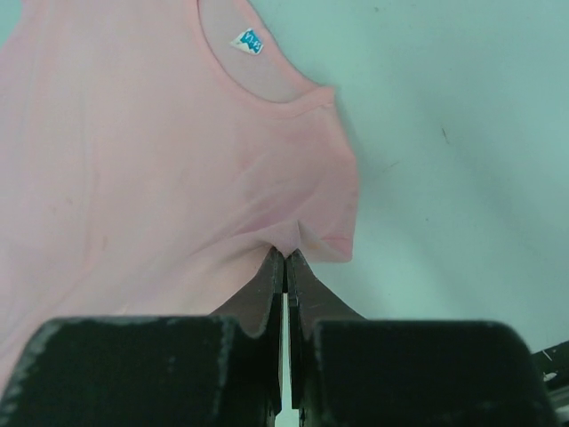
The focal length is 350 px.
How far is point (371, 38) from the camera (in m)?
0.28
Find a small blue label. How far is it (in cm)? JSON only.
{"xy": [248, 42], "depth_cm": 31.0}
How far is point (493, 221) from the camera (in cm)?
25.8
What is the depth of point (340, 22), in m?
0.28
